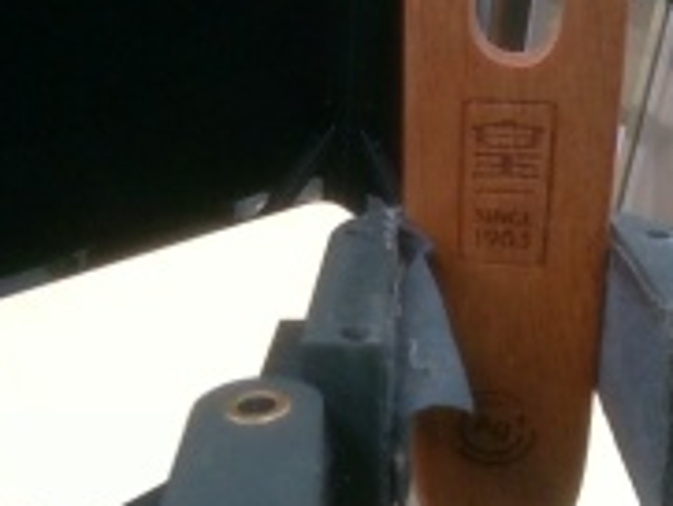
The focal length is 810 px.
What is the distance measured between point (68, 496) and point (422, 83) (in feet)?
1.562

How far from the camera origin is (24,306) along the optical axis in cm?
64.8

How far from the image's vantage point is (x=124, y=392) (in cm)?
57.6

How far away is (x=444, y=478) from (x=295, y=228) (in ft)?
2.174

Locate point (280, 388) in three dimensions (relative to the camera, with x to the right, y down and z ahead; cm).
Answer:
(-0.5, 1.2, 7.4)

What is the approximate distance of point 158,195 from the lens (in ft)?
3.733

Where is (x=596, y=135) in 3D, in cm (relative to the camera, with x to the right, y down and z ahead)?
(2.9, -1.3, 8.7)

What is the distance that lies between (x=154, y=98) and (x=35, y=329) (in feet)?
1.670

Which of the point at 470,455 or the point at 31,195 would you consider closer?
the point at 470,455

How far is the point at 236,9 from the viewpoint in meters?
1.096

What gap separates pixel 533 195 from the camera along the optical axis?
0.089 m

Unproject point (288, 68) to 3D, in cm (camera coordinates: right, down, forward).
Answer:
(-7.0, -27.8, 122.3)

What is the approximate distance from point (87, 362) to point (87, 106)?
0.490 metres

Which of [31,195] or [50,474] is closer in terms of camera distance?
[50,474]

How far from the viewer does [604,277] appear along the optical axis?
0.301ft

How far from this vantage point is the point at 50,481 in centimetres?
51.2

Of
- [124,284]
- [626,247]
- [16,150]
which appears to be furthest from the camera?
[16,150]

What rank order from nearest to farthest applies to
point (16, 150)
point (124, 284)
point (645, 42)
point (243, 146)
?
point (124, 284), point (16, 150), point (243, 146), point (645, 42)

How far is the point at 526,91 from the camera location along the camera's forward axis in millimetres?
86

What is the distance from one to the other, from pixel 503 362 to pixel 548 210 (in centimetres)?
1.9

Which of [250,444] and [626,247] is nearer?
[250,444]

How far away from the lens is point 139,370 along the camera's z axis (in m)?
0.595

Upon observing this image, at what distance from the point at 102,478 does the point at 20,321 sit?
17.3cm
